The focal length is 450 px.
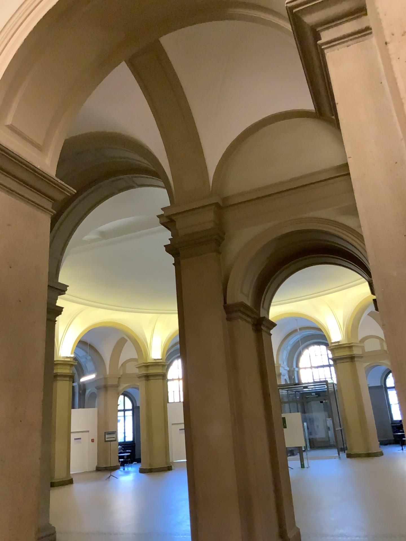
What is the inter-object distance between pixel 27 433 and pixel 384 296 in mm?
1832

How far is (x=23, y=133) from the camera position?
2625 millimetres

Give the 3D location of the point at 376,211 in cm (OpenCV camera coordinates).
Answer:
(56, -17, 143)

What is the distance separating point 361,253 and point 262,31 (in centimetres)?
164

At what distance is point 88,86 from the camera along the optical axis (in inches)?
115

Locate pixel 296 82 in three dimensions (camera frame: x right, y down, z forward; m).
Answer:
(0.50, -0.97, 2.40)

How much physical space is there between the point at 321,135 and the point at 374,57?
494 mm

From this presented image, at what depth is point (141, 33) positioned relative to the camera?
2.79 metres

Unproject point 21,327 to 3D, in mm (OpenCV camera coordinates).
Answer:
(-944, 328, 2350)

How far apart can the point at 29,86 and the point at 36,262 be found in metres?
1.02

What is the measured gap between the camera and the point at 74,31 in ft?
8.61

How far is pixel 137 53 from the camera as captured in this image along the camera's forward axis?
9.44 ft

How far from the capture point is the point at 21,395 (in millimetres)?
2252

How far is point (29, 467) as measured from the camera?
222cm

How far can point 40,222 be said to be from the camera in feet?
8.63

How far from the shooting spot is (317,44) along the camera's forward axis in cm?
175

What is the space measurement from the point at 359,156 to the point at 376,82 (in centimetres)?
28
